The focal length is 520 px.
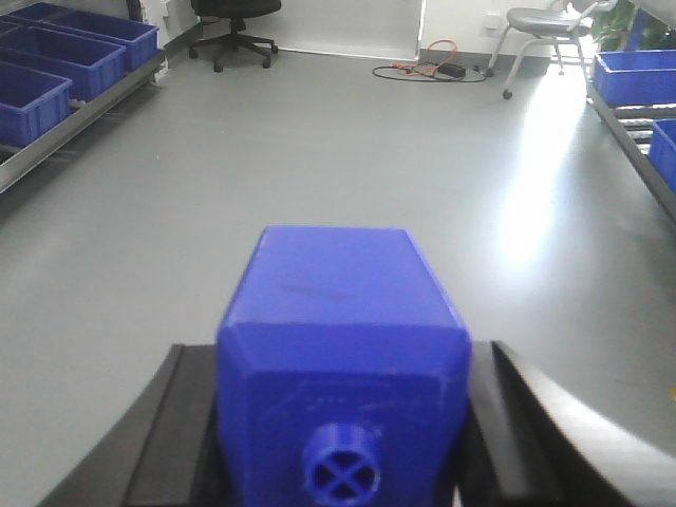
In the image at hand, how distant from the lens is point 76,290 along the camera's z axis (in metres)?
1.656

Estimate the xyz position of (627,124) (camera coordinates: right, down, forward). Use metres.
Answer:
(1.327, -0.509, 2.411)

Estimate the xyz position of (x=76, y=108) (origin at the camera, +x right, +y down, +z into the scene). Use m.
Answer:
(-1.120, -0.547, 2.271)

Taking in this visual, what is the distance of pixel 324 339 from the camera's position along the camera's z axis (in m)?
0.080

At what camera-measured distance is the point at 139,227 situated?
1.954 m

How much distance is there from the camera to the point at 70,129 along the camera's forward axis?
2.201 meters

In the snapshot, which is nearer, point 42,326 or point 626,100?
point 42,326

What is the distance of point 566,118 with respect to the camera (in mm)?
2949

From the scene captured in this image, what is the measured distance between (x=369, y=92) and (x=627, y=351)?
2.165 m

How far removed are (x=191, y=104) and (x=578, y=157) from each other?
205.4 centimetres

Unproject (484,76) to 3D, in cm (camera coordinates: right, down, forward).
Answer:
(97.0, -104.9, 347.1)

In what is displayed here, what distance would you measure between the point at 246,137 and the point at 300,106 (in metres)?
0.499

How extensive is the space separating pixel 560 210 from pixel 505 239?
353mm

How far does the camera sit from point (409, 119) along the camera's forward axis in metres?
2.863

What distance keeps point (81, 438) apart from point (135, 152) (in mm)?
1530

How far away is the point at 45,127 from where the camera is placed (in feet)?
6.710

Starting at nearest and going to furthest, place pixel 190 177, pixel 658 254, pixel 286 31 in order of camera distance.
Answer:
pixel 658 254 < pixel 190 177 < pixel 286 31

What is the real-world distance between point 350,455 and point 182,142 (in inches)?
103.61

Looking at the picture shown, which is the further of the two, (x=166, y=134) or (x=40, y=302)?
(x=166, y=134)

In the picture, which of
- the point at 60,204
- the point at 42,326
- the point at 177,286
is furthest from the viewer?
the point at 60,204

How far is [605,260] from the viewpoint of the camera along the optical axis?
1.874 m

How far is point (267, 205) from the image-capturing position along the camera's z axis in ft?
6.898

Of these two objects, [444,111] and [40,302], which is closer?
[40,302]
